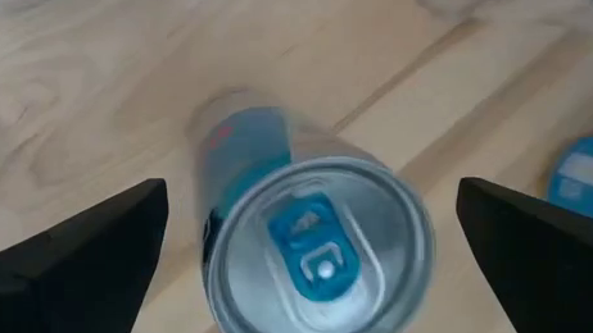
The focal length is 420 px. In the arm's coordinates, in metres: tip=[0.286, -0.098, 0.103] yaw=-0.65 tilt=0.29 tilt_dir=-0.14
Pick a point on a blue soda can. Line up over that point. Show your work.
Blue soda can: at (318, 247)
Spot straight below the gripper: (311, 198)
Gap right in the image ≈ -0.006 m
Gap up in the image ≈ -0.003 m
Image right, in the arm's axes = (cos(yaw), sin(yaw)) = (cos(-0.65), sin(-0.65)) = (0.796, -0.605)
Image up, in the arm's axes = (-sin(yaw), cos(yaw)) = (0.605, 0.796)
Move = gap right × image right + gap up × image up = -0.006 × (0.796, -0.605) + (-0.003) × (0.605, 0.796) = (-0.007, 0.001) m
New position = tip + move = (0.286, -0.098) + (-0.007, 0.001) = (0.279, -0.097) m
Length of the move = √((-0.007)² + 0.001²) = 0.007 m
Already lined up (within 0.02 m)? 0.007 < 0.02, so yes
